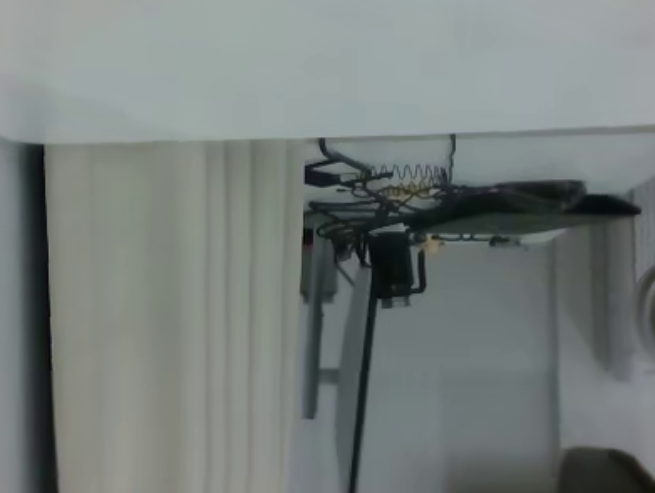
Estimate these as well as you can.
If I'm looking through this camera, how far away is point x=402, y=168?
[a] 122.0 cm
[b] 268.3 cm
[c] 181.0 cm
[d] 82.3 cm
[d] 82.3 cm
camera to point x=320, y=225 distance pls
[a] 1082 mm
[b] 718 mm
[a] 1082 mm
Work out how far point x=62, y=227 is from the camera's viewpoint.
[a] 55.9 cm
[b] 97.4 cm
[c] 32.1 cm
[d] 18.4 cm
[a] 55.9 cm
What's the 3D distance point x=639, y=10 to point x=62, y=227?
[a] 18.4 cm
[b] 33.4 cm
[b] 33.4 cm
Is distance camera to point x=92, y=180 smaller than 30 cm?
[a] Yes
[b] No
[b] No
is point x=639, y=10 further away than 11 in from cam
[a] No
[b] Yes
[b] Yes
